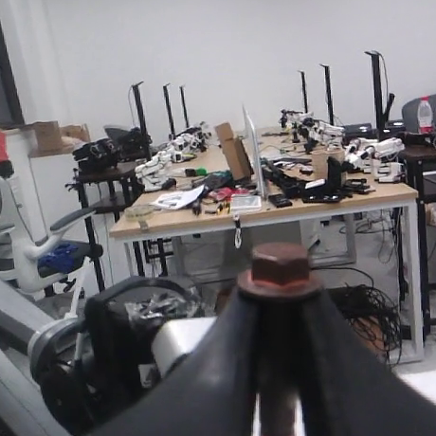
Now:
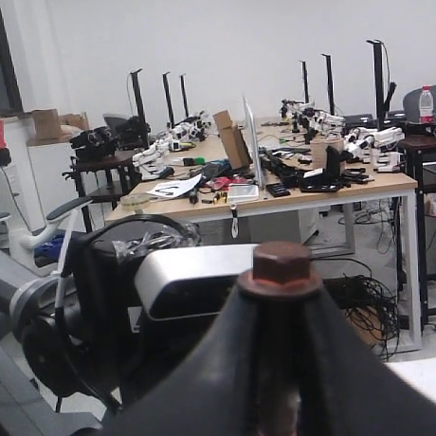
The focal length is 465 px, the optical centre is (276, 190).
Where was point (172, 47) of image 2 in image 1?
[173, 59]
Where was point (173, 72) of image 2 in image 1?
[174, 83]
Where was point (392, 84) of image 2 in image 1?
[391, 95]
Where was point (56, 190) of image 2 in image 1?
[59, 200]
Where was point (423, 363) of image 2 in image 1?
[425, 374]
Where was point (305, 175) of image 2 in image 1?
[307, 186]
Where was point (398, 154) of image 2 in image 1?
[399, 165]
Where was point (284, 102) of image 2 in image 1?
[284, 112]
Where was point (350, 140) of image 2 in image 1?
[350, 151]
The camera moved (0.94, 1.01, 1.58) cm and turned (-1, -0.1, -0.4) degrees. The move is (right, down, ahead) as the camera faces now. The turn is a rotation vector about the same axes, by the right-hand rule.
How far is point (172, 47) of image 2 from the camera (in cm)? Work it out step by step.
Match in image 1: (173, 59)
Lens distortion: small
Corrected for the turn = (173, 59) rotated by (1, 0.1, 0.4) degrees = (174, 50)
Parallax in y = 50 − 47 = 3 px, too small to triangulate
Depth ≈ 430.0 cm
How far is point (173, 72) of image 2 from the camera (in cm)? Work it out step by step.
Match in image 1: (174, 83)
Lens distortion: small
Corrected for the turn = (174, 83) rotated by (1, 0.1, 0.4) degrees = (175, 74)
Parallax in x = 175 − 173 = 2 px, too small to triangulate
Depth ≈ 436.0 cm
